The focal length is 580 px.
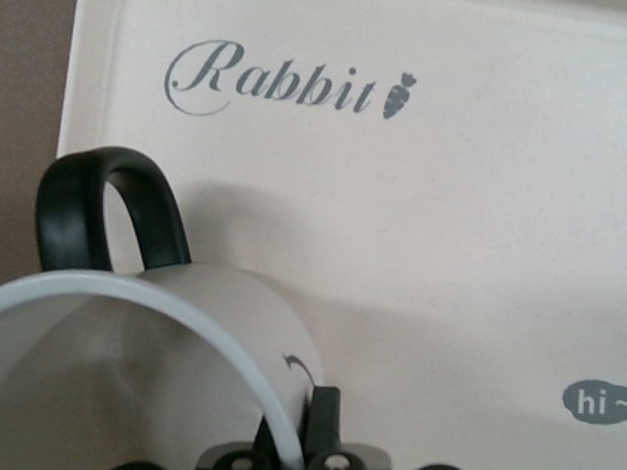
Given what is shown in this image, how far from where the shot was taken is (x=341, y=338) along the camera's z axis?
0.670 feet

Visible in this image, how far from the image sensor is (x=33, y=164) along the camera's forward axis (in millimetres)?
212

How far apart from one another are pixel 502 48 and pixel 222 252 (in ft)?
0.392

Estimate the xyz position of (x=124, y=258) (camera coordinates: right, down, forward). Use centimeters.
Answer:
(-6.6, 0.8, 20.4)

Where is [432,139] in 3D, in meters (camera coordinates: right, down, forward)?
(0.041, -0.033, 0.196)

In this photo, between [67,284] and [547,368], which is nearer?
[67,284]

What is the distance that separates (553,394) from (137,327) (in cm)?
14.4

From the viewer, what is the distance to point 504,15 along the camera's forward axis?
0.191 m

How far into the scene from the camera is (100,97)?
0.666 feet

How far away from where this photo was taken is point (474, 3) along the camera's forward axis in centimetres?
19.2

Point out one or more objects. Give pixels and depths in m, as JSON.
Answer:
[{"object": "cup", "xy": [84, 411], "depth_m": 0.183}, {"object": "cream tray", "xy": [529, 204], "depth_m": 0.195}]

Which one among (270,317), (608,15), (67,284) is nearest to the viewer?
(67,284)

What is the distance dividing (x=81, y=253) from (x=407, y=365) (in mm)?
118

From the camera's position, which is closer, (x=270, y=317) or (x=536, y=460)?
(x=270, y=317)

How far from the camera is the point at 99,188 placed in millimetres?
142

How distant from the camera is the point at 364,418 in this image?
0.206 metres

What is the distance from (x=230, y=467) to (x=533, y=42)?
0.162m

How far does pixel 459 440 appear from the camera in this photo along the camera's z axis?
0.668 ft
